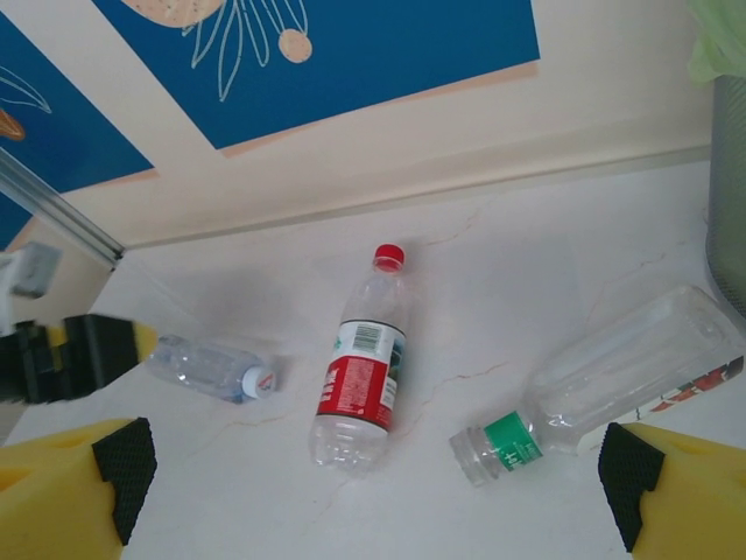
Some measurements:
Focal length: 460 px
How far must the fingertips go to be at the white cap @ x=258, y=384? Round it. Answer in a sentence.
The distance from the fingertips to the white cap @ x=258, y=384 is 0.39 m.
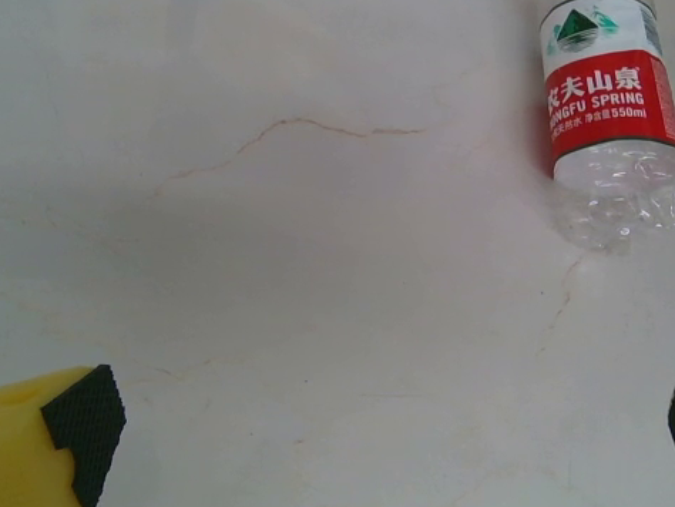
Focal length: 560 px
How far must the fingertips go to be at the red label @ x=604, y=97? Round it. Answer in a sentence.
The distance from the fingertips to the red label @ x=604, y=97 is 0.22 m.
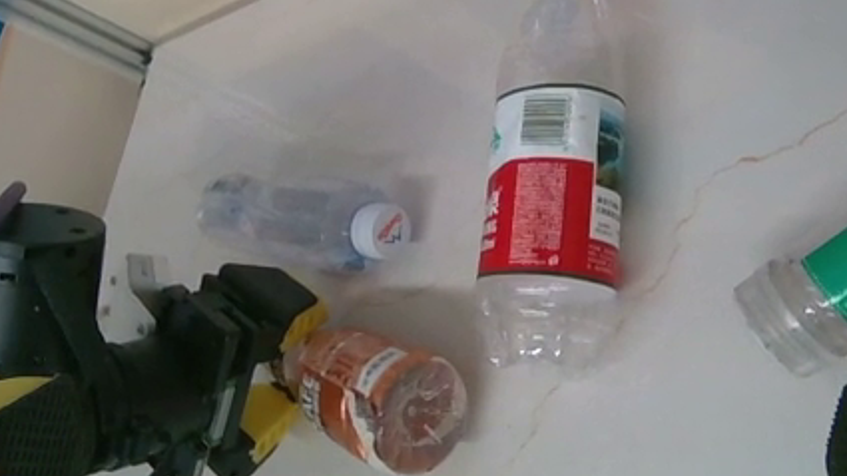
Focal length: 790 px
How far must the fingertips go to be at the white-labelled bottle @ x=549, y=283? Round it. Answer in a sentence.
The distance from the fingertips to the white-labelled bottle @ x=549, y=283 is 0.24 m.
